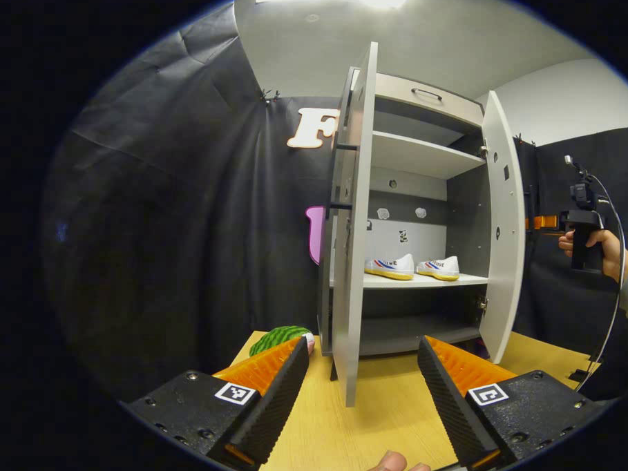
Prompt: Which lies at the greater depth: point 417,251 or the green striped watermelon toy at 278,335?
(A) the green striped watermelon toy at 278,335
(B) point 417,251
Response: B

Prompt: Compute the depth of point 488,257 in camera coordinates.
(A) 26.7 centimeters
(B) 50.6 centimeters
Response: B

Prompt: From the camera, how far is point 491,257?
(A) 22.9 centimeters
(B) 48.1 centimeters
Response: B

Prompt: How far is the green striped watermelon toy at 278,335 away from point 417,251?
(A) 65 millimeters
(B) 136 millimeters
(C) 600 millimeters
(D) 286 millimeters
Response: C

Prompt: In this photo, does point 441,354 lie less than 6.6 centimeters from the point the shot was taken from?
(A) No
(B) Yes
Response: A

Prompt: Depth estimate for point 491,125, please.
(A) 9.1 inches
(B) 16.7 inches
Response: B

